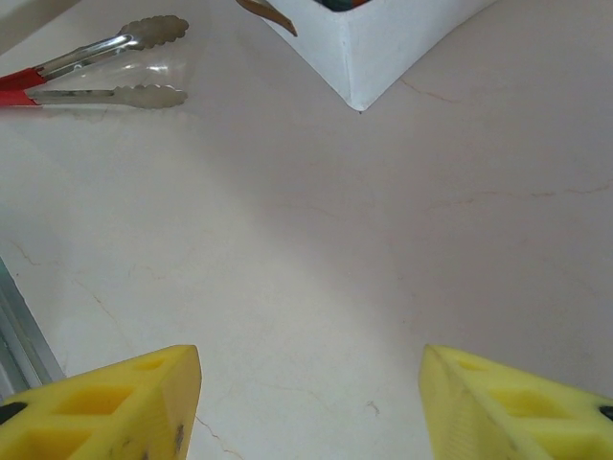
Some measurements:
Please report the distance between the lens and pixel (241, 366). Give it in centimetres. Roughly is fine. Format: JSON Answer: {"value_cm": 29}
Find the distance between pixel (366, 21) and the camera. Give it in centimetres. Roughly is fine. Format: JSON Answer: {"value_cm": 28}
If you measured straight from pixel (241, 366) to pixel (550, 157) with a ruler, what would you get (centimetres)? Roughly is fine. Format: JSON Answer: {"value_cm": 32}
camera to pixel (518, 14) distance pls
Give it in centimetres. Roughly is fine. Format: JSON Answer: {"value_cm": 39}
